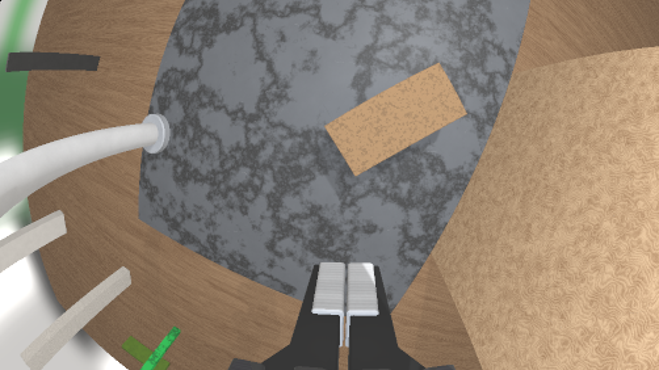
The alignment correction needed for the box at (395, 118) in the gripper's frame is 6.2 centimetres to the right and 4.3 centimetres up.
Point (297, 24) sits 44.5 centimetres from the gripper's fingertips.
The gripper is lined up with point (361, 11) once it moves 2.2 centimetres to the right and 23.8 centimetres up.
Measured along the approach axis, the fingertips are short of the box by 26.1 centimetres.
The left/right gap between the gripper fingers and point (284, 252) measures 12.9 centimetres to the left.
Along the tool axis, point (284, 252) sits beyond the tool tip by 34.1 centimetres.
